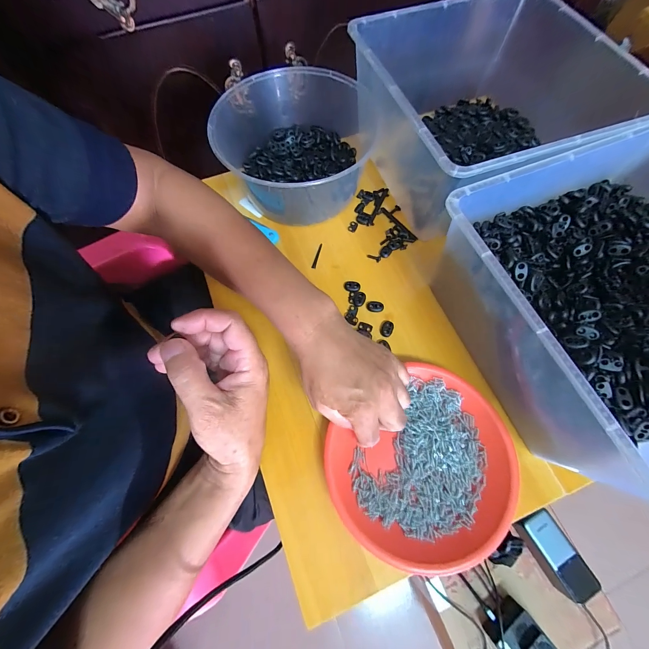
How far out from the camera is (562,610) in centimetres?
47.9

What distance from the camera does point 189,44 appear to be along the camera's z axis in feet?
1.370

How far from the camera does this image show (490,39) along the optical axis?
0.446 metres

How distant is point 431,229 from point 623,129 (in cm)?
20.9

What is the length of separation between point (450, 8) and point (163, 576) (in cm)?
74.5

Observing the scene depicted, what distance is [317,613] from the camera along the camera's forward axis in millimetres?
264

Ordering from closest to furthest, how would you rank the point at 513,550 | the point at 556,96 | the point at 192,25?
the point at 192,25, the point at 513,550, the point at 556,96

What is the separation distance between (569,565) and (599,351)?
0.441 meters

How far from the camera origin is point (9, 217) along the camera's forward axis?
19.6 cm

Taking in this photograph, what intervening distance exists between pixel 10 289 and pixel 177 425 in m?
0.221

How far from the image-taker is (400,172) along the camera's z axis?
0.460 metres

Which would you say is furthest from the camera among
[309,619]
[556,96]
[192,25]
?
[556,96]

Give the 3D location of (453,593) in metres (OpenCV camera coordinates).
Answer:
(0.223, 0.464, 0.483)

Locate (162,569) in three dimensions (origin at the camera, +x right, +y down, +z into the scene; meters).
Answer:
(-0.131, 0.198, 0.226)

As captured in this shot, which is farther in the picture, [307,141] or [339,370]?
[307,141]

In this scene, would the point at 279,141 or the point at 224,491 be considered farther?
the point at 279,141

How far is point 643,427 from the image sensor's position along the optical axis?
0.260 m

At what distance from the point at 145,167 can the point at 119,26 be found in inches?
11.34

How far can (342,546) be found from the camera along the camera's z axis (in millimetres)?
289

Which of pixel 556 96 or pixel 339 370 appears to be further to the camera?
pixel 556 96

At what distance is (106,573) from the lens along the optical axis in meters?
0.239

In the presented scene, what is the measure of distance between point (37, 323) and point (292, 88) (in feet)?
1.896

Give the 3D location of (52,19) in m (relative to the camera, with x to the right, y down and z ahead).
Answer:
(-0.332, -0.372, 0.342)
